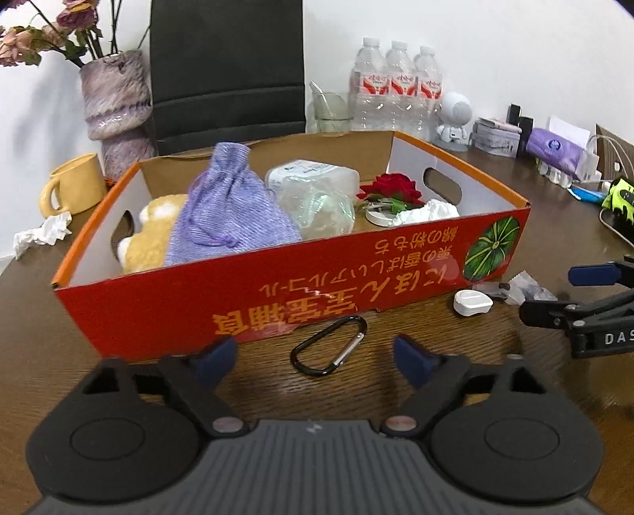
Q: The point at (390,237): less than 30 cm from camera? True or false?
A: True.
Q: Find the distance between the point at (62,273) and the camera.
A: 12.4 cm.
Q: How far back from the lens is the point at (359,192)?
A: 30.3 cm.
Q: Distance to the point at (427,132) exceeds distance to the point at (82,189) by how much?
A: 23.0 cm.
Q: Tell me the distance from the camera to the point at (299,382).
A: 15.9 cm.
